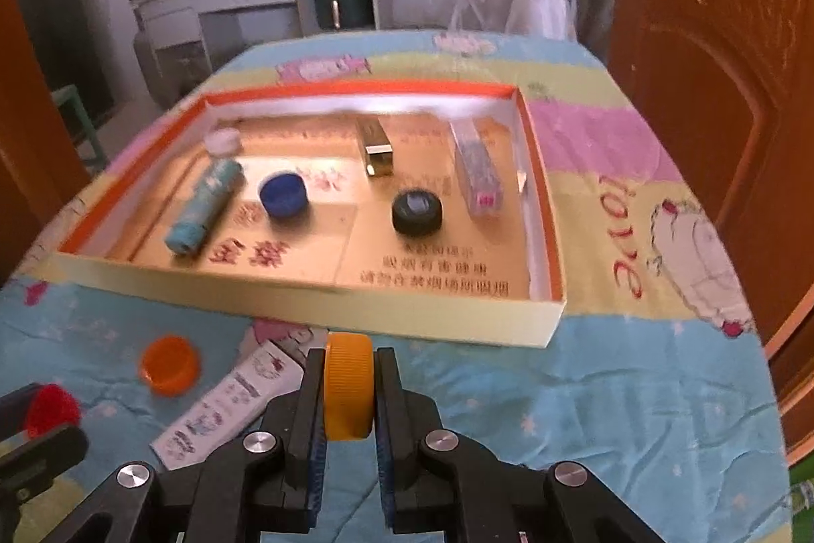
Can you tell whether the blue cap at (281, 192) is broader than 5 cm? True or false?
Answer:
False
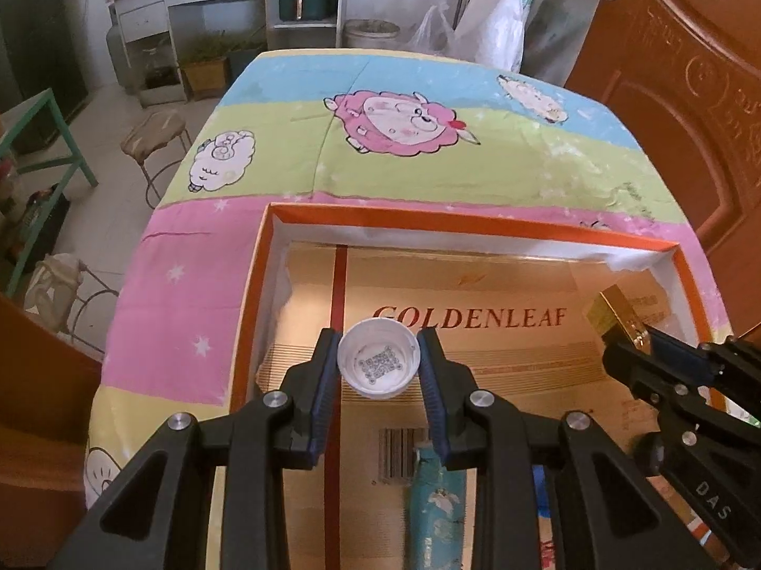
Can you tell whether the white cap is broader than 1 cm? True or false?
Answer:
True
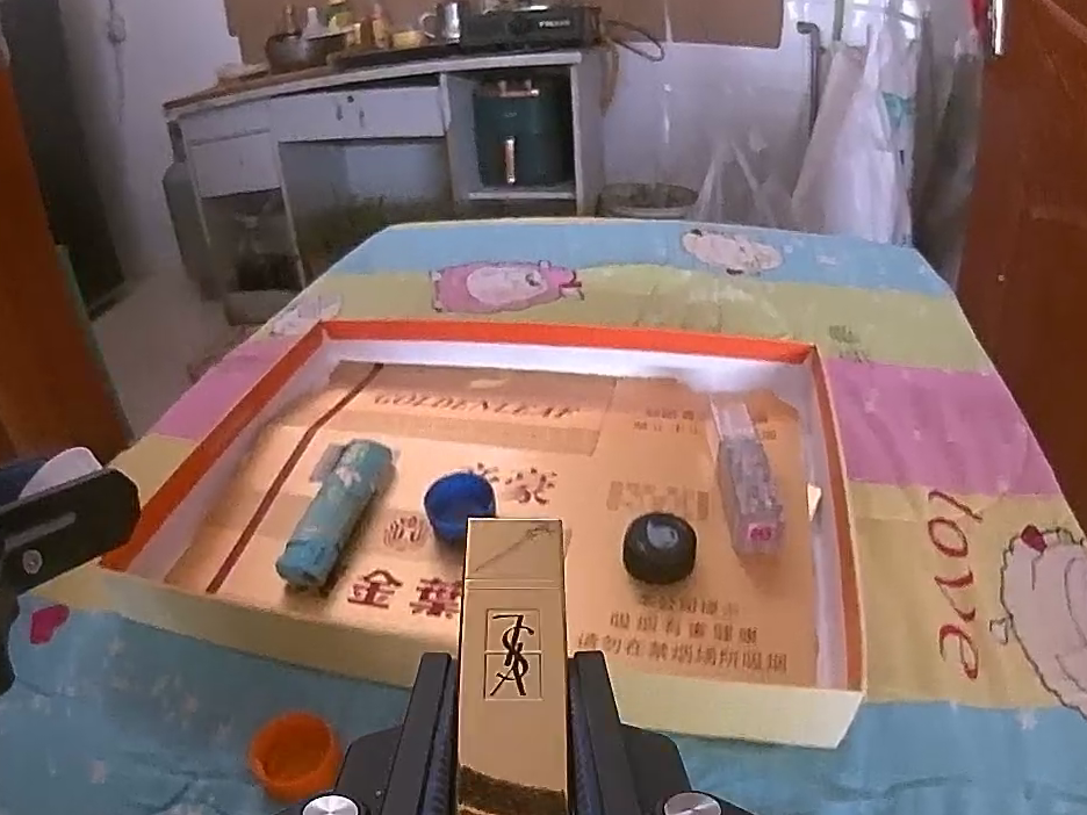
Can you tell whether the black cap at (662, 545) is broader than 4 cm? True or false?
Answer:
False
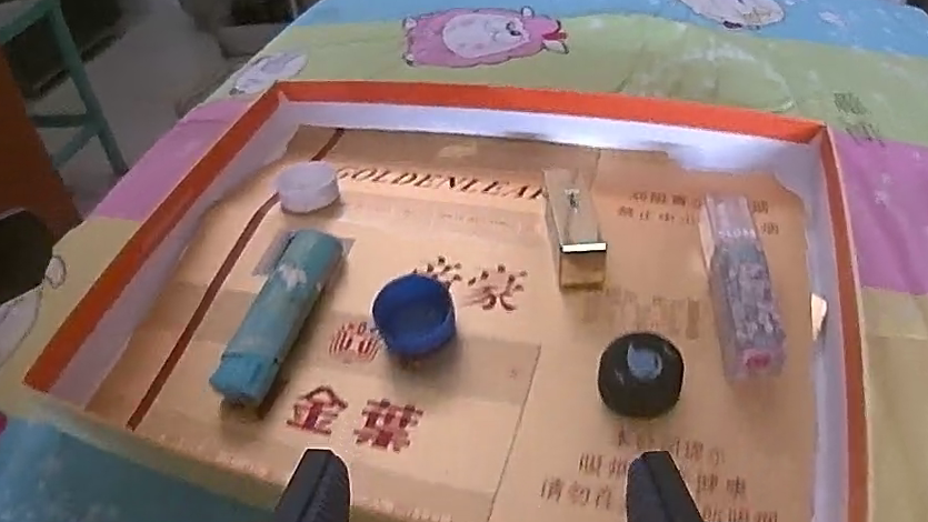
Can you tell whether the black round lid is broader than 6 cm? True or false?
Answer:
False
